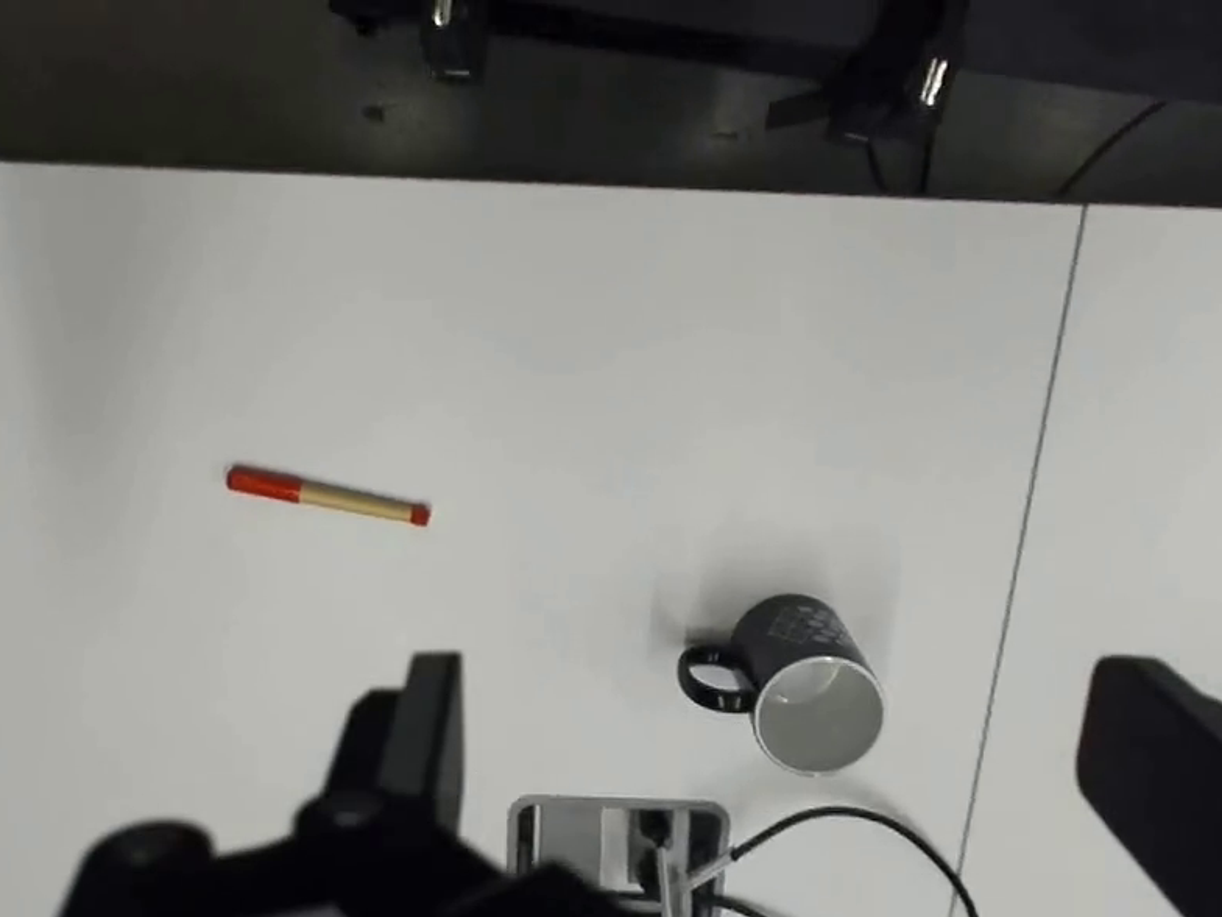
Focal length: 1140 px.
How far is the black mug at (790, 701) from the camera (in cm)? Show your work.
Physical size: about 11.6 cm
Edge pixels: (739, 621), (835, 769)
Apparent size = sqrt((835 - 739)^2 + (769 - 621)^2) = 176 px
Distance from the camera = focal length * physical size / apparent size = 1140 * 11.6 / 176 = 75.1 cm
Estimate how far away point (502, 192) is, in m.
0.69
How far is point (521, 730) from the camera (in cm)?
81.4
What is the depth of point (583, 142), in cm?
140.7
